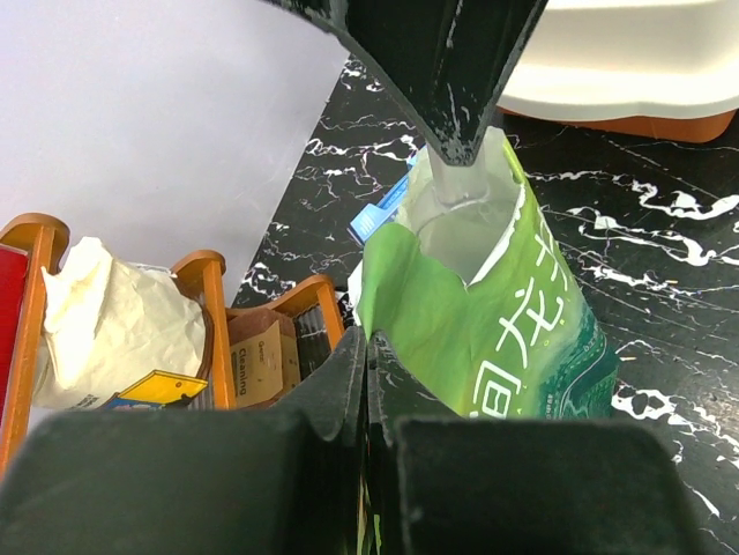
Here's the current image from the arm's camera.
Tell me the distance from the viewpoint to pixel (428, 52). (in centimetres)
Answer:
Roughly 15.0 cm.
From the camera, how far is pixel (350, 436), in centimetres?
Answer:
About 6.7 cm.
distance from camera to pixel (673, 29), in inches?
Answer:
Approximately 11.0 in.
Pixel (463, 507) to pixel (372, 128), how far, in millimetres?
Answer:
634 mm
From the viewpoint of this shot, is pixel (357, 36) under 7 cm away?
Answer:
no
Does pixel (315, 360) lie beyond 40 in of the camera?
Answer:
no
